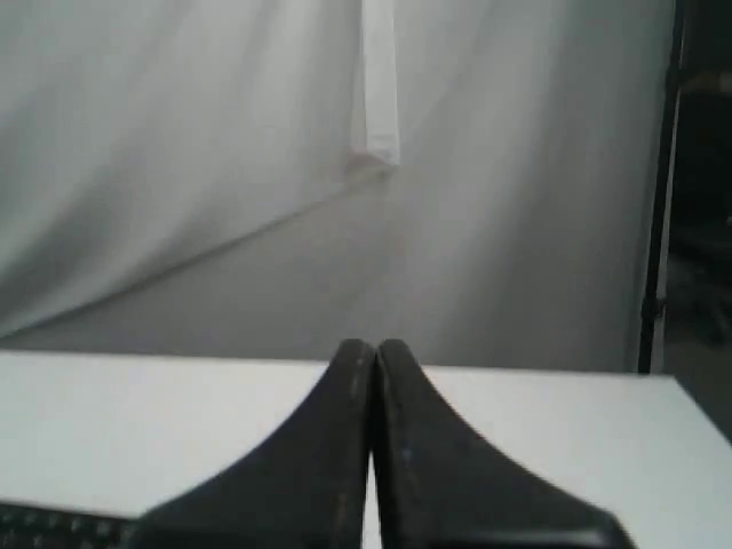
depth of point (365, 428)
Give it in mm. 89 millimeters
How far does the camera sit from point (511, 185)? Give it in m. 1.041 meters
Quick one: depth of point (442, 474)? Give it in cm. 6.6 centimeters
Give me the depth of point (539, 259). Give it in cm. 106.1 centimeters
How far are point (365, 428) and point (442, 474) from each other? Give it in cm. 2.4 centimeters
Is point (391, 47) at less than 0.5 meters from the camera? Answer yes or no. No
